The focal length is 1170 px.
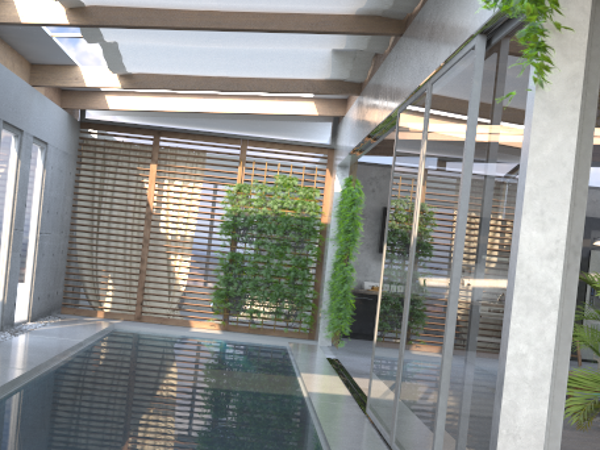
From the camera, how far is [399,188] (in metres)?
9.81

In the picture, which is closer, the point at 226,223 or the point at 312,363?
the point at 312,363

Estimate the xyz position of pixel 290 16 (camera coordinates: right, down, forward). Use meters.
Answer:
(-0.09, -1.90, 10.69)

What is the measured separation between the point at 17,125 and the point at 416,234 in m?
6.92

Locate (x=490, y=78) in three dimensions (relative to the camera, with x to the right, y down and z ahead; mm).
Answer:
(1095, -844, 6799)

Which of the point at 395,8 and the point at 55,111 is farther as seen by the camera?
the point at 55,111

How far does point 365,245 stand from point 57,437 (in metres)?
12.9

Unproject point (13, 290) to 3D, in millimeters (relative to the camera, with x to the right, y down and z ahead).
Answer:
(-3604, 820, 14569)

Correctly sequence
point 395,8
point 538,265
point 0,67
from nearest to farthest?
point 538,265, point 395,8, point 0,67

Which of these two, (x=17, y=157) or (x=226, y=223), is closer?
(x=17, y=157)

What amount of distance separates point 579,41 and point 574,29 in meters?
0.13

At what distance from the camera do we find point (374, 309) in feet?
65.0

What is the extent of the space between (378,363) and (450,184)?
10.1 ft

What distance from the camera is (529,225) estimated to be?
519cm

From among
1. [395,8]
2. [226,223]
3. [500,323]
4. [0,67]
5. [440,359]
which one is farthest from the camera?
[226,223]

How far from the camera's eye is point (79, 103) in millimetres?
17197

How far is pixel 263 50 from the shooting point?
13.3 metres

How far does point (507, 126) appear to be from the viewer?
243 inches

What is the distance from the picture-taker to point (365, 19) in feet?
35.2

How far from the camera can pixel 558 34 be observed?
5.21 meters

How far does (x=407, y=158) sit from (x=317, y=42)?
2.81 m

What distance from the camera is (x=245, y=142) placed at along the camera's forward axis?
18699mm

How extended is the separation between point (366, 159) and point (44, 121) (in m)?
6.78
